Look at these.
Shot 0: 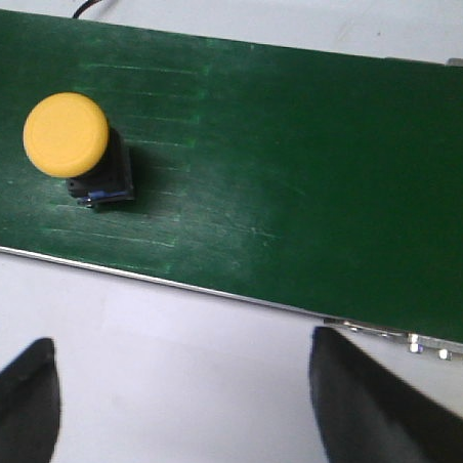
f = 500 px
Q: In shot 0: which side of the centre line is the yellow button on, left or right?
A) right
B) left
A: B
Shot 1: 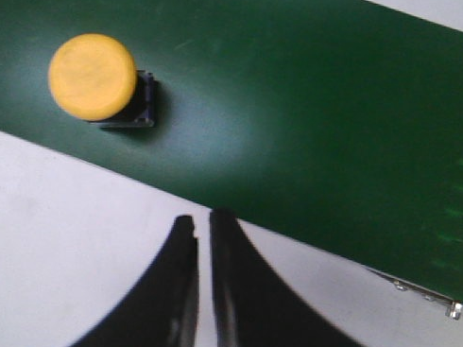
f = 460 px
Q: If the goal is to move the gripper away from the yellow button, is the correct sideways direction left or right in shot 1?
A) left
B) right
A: B
